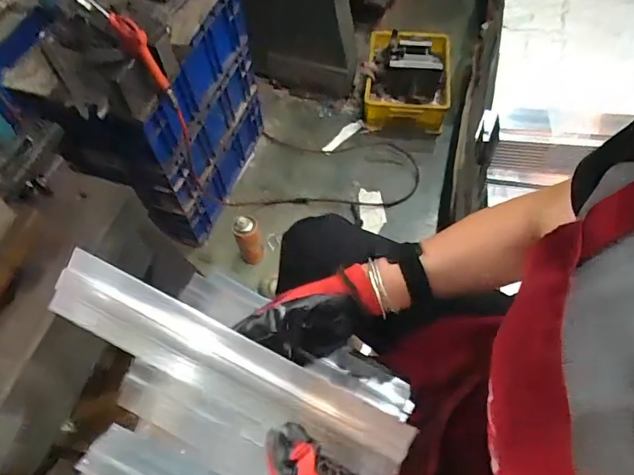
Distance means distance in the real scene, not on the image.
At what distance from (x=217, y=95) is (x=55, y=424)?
87.0 cm

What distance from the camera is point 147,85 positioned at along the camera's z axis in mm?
880

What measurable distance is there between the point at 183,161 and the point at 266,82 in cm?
63.5

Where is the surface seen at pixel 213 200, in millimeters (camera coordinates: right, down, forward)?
(-275, -100, 1237)

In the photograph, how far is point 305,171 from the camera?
1421mm

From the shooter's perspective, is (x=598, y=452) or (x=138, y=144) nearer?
(x=598, y=452)

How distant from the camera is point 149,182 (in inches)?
42.66

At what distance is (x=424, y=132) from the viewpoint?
1.47 metres

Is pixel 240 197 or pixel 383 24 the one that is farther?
pixel 383 24

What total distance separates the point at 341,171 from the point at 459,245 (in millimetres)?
1007

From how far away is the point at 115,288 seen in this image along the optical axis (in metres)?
0.40

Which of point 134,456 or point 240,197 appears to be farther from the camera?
point 240,197

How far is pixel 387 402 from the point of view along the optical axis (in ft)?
1.89

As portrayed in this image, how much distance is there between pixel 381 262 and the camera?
1.548 feet

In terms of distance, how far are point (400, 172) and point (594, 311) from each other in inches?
47.70

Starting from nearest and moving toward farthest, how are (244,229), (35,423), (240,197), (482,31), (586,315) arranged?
(586,315) < (35,423) < (244,229) < (240,197) < (482,31)

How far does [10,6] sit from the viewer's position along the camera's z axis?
1.83 meters

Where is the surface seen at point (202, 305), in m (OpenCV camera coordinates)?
(-0.158, 0.094, 0.642)

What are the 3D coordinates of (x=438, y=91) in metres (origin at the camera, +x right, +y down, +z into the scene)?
(0.377, -0.453, 1.435)

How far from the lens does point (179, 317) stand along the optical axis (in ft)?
1.31

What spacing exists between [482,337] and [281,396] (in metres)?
0.25

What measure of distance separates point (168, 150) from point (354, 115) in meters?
0.74

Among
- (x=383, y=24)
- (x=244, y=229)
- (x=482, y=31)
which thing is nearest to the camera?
(x=244, y=229)
